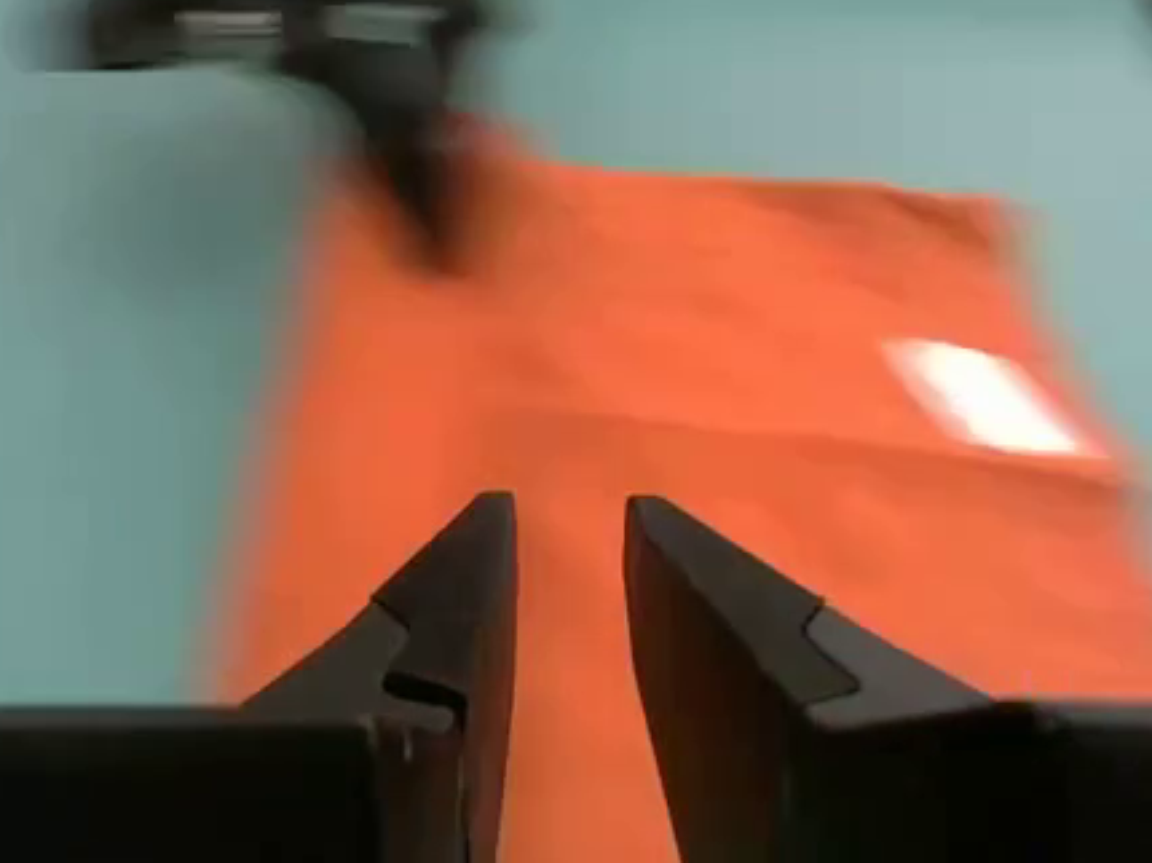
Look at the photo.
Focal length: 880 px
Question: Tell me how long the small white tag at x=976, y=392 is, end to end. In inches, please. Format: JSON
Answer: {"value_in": 2.6}

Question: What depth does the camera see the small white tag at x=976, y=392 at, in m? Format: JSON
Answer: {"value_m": 0.308}

